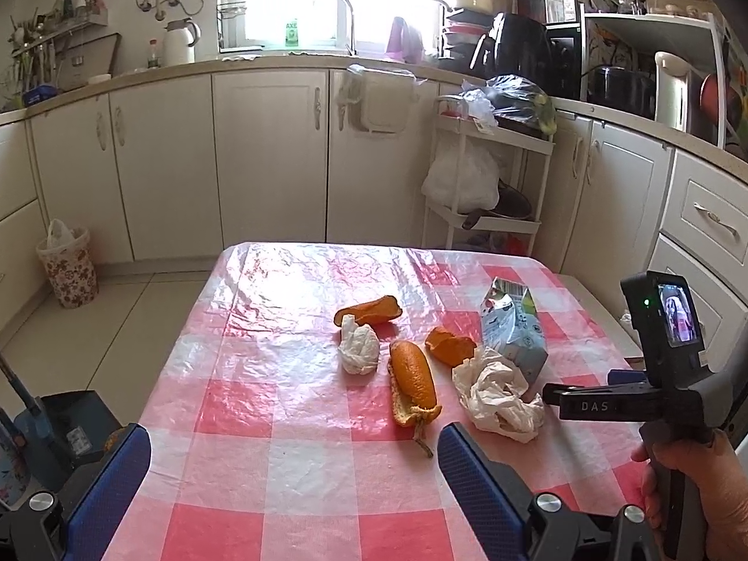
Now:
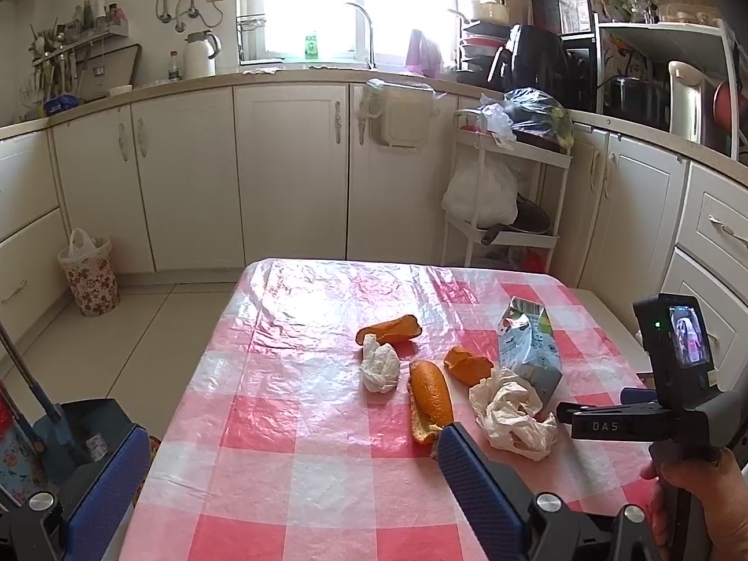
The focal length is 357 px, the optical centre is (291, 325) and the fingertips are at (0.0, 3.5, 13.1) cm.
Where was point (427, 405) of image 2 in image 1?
[408, 387]
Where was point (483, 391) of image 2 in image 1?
[466, 372]
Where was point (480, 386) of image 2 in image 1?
[463, 366]
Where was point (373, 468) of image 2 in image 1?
[354, 451]
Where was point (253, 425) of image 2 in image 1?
[228, 409]
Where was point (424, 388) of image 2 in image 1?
[405, 369]
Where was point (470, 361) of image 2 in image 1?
[452, 341]
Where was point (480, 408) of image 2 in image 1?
[464, 389]
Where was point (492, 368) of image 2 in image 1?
[475, 348]
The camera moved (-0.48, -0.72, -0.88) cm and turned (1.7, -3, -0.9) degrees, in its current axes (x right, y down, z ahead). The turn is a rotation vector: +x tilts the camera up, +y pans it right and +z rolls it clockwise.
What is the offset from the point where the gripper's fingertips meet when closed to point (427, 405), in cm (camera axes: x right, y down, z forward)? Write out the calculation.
Same point in image 1: (408, 387)
Lens distortion: small
With the camera's turn undone = (408, 387) rotated by (-1.7, 3, 0.9) degrees = (429, 401)
Disparity in y = 401 - 405 = -4 px, too small to triangulate
Depth ≈ 25.1 cm
Right of the camera ≈ 10.3 cm
Down from the camera ≈ 6.0 cm
From the fingertips = (right, down, depth) - fingertips = (10.3, 6.0, 25.1) - (0.0, 3.5, 13.1) = (10.3, 2.5, 12.0) cm
Between the fingers? no
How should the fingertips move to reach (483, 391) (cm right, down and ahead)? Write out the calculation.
Same point in image 1: (466, 372)
Lens distortion: too large to triangulate
Depth ≈ 25.1 cm
Right of the camera ≈ 15.3 cm
Down from the camera ≈ 5.3 cm
From the fingertips = (right, down, depth) - fingertips = (15.3, 5.3, 25.1) - (0.0, 3.5, 13.1) = (15.3, 1.8, 12.0) cm
Between the fingers? no
